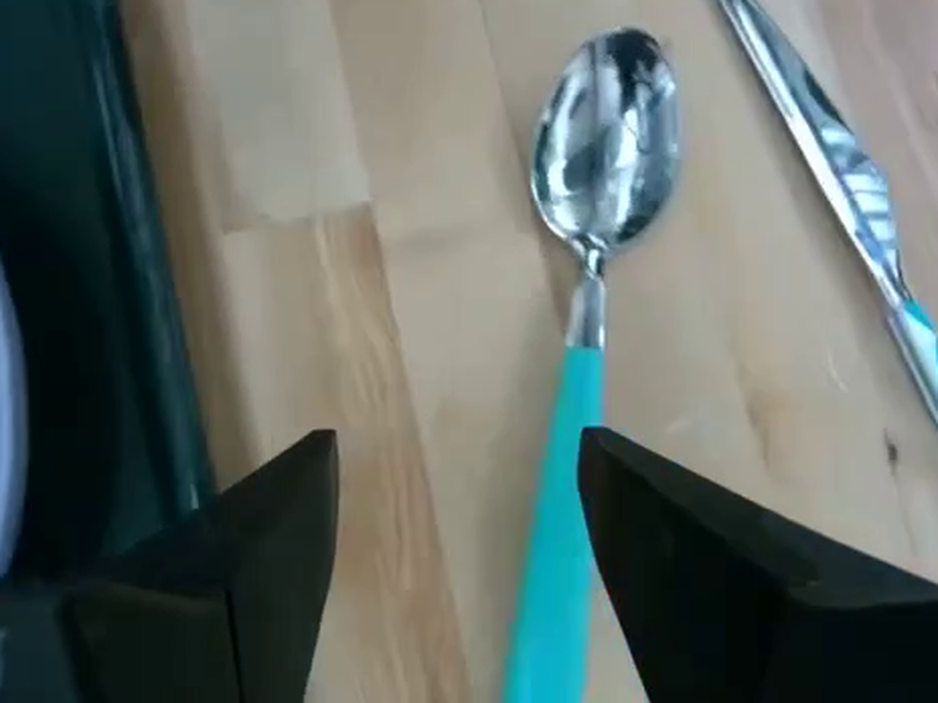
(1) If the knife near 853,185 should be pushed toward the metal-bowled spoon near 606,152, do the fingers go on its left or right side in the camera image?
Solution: Right
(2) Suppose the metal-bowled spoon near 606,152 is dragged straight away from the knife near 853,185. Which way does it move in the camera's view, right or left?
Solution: Left
